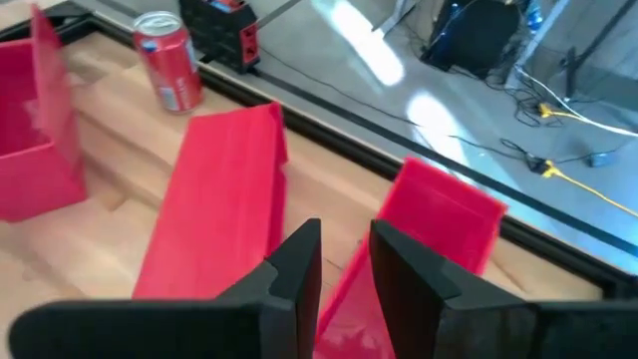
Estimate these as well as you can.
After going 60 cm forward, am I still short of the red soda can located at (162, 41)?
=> nope
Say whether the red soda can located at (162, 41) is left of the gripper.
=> yep
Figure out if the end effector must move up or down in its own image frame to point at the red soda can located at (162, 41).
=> up
